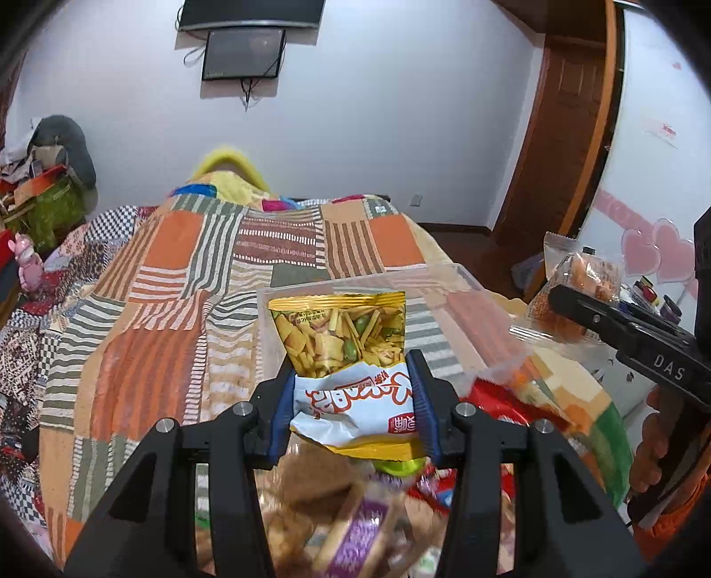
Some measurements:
**yellow snack-mix bag visible? (yes/no)**
Yes.

**How far back from the lens is the spot at pixel (527, 407)? Round it.**
17 centimetres.

**If you measured straight from the spot at pixel (541, 315) to the spot at pixel (437, 290) with a ruler, what would you get? Round it.**
25 centimetres.

